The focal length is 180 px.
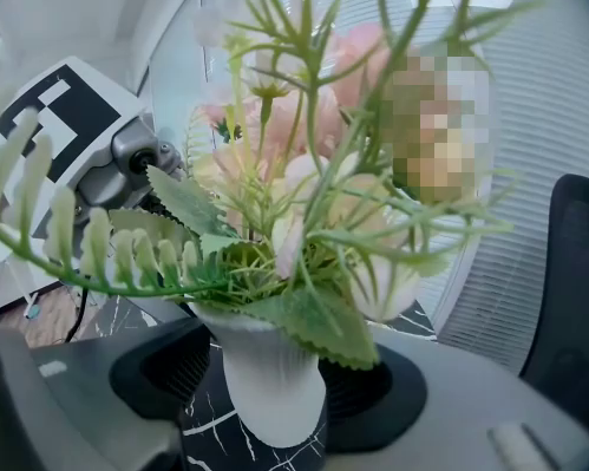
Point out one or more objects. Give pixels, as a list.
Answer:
- small white ribbed vase [273, 391]
- black chair [587, 280]

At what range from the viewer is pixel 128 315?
0.307 meters

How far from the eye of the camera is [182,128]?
37.07 inches

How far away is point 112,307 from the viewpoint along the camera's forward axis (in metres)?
0.312

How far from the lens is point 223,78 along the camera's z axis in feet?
2.070
